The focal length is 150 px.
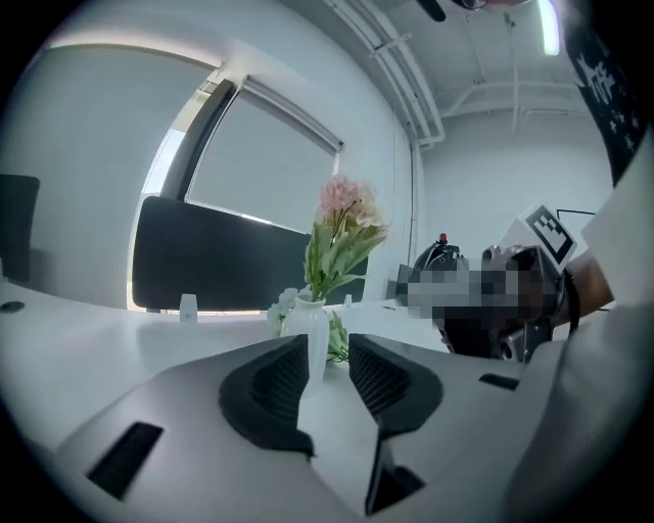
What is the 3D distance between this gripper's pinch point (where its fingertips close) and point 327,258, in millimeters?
81

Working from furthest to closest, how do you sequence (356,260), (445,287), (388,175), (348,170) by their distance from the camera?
(388,175), (348,170), (356,260), (445,287)

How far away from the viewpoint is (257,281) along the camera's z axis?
378mm

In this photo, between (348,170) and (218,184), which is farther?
(348,170)

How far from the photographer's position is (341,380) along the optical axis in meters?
0.197

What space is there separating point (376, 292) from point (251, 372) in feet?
3.414

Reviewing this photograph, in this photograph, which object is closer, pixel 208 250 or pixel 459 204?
pixel 208 250

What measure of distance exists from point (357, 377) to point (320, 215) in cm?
15.8

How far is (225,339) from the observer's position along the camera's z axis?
0.244 metres

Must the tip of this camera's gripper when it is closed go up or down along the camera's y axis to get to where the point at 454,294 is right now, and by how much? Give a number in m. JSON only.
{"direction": "up", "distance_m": 0.026}

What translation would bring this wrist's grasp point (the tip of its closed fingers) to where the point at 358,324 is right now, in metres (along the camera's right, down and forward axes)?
(0.091, 0.144, 0.348)

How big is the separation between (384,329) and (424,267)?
1.924 feet

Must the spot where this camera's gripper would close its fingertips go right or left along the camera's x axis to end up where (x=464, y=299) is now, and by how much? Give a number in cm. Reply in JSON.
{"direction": "right", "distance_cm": 10.4}

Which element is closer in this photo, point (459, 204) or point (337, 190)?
point (337, 190)

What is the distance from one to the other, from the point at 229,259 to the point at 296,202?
1.691ft

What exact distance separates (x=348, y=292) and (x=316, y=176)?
66.3 centimetres

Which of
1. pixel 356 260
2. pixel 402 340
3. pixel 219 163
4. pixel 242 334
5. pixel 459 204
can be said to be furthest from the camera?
pixel 459 204

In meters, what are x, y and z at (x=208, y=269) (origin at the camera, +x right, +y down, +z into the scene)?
(-0.263, 0.018, 0.298)

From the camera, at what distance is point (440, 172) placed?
1556mm

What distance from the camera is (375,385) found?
3.07 inches

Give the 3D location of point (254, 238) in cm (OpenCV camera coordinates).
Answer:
(-17.9, -5.7, 36.6)

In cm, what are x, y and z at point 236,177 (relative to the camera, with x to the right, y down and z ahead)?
(-36.5, -34.2, 53.0)

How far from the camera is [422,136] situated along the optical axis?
58.37 inches

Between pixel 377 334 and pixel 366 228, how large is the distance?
0.340 meters

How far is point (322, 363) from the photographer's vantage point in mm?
172

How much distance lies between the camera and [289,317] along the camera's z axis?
170 millimetres

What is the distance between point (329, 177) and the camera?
889mm
